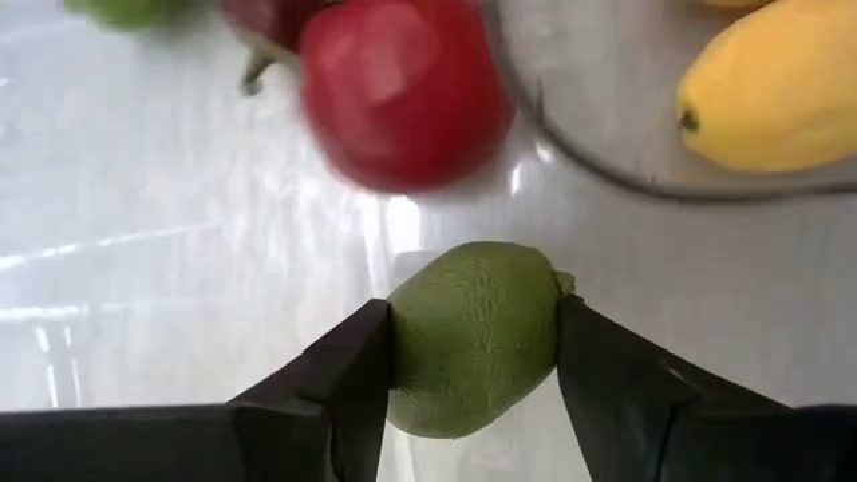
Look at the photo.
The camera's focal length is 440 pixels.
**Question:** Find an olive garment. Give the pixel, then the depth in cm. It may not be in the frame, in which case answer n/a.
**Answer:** n/a

**Question:** How wide is the green lime at x=472, y=336, so I know how far to open the claw? Report lengths in cm. Number only. It may not be in the frame, in which case answer n/a.
**Answer:** 3.7

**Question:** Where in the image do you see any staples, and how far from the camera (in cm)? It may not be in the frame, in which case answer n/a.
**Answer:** n/a

